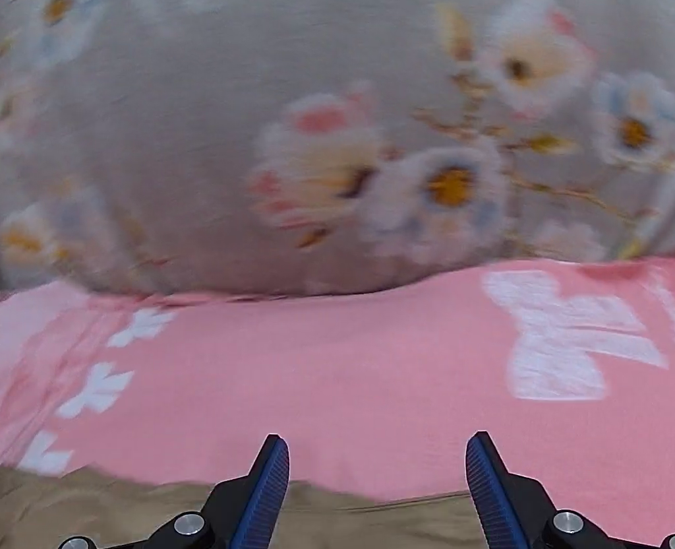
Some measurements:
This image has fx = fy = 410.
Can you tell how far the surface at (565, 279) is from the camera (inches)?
21.0 inches
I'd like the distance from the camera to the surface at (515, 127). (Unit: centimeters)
47.6 centimeters
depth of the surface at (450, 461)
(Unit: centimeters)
29.4 centimeters
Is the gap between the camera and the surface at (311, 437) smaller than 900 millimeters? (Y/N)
Y
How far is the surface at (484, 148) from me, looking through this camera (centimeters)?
48.9 centimeters
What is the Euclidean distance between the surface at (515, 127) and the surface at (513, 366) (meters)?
0.308 meters
